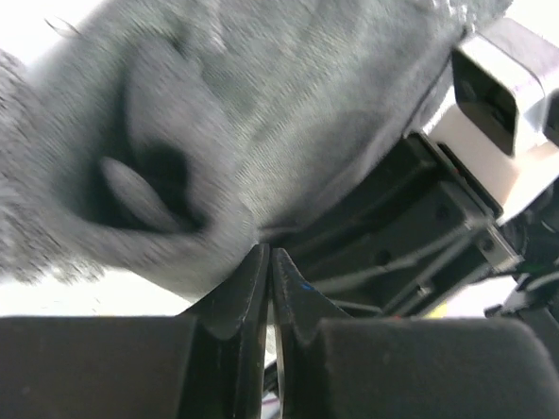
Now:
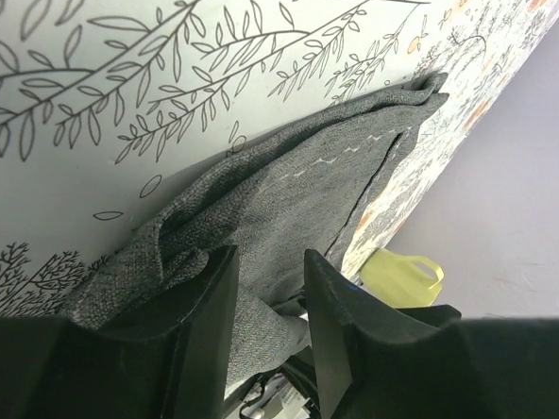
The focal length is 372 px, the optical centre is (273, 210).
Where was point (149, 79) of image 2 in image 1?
out of view
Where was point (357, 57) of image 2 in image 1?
out of view
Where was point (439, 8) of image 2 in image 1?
out of view
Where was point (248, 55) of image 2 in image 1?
out of view
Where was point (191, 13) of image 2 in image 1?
out of view
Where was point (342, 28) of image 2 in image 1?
out of view
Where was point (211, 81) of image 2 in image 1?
out of view
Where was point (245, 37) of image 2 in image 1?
out of view
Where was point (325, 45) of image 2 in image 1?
out of view
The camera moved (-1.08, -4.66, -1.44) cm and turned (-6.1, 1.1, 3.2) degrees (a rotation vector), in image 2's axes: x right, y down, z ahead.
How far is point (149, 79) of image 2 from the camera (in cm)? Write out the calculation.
Match in image 1: out of view, so can't triangulate
Estimated depth ≈ 7.2 cm
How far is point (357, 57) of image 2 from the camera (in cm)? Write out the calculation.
Match in image 1: out of view, so can't triangulate
Estimated depth ≈ 13.1 cm
